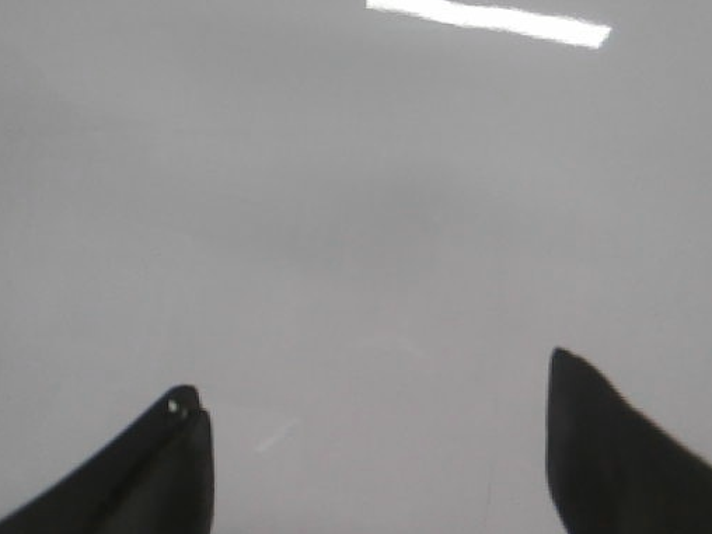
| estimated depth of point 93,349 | 399 mm |
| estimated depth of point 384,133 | 351 mm |
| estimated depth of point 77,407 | 410 mm |
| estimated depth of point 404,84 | 343 mm |
